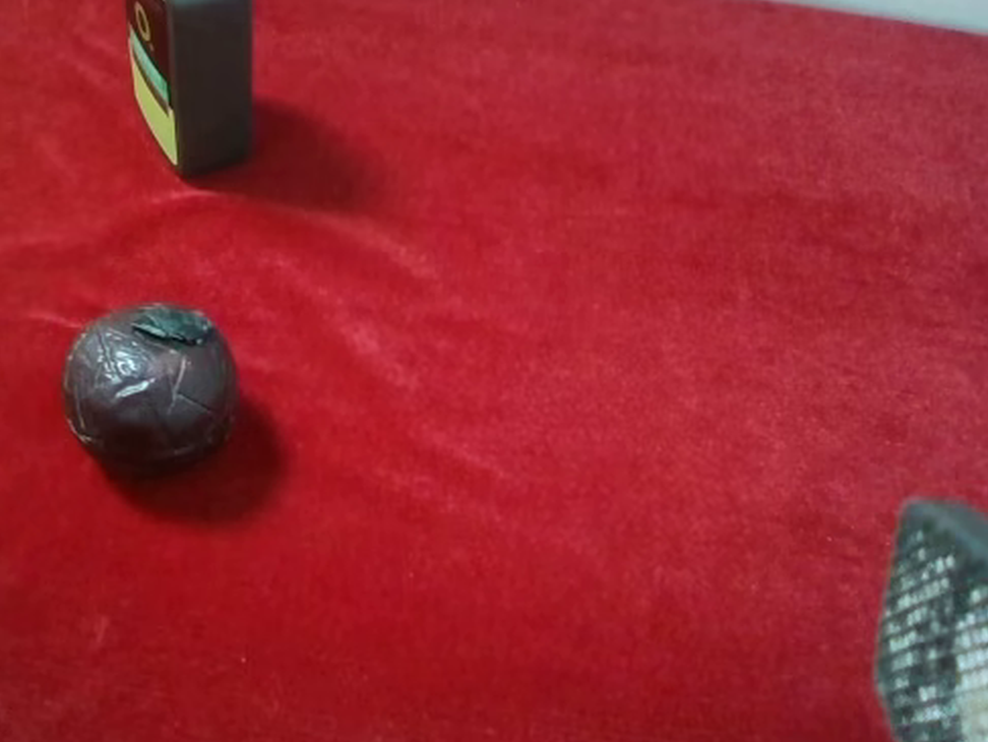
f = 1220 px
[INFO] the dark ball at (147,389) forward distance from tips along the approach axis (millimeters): 251
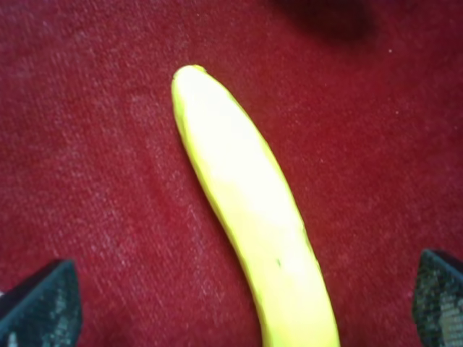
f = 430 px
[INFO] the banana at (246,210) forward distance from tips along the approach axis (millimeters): 55
